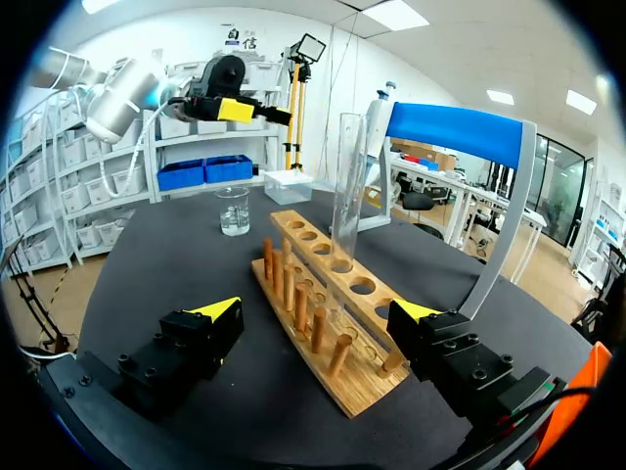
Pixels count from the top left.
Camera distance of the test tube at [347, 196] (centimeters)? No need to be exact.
15 cm
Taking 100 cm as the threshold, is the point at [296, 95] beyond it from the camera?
Yes
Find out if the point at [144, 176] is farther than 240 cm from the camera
No
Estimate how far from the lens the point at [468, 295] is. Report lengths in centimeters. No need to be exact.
25 cm
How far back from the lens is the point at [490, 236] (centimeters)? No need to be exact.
225 cm
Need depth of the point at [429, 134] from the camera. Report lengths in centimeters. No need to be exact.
25 cm
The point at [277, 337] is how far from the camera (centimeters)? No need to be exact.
20 cm
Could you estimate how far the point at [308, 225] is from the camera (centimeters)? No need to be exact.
25 cm
